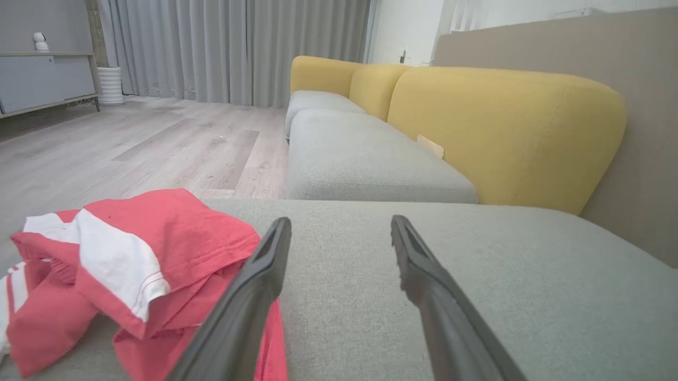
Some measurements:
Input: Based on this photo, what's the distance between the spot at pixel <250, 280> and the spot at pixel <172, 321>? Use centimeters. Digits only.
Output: 16.4
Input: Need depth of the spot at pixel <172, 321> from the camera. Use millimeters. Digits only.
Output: 187
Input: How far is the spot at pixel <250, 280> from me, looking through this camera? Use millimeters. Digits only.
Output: 74
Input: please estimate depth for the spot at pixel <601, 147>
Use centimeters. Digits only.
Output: 67.1
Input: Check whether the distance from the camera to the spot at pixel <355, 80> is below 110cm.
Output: No.
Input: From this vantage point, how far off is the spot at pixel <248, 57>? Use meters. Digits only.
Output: 3.222
